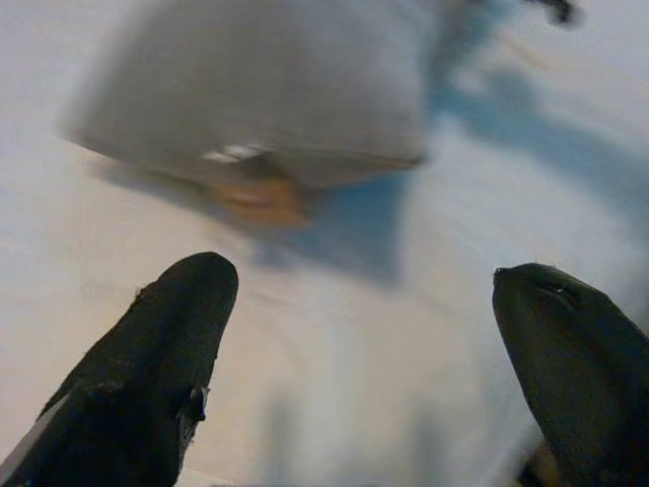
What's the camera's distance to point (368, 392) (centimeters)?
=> approximately 25.6 cm
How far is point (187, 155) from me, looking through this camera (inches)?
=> approximately 9.5 in
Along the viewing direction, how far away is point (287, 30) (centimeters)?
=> approximately 20.8 cm
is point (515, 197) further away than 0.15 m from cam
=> yes
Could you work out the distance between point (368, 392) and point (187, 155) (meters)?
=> approximately 0.179 m
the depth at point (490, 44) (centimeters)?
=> approximately 42.5 cm
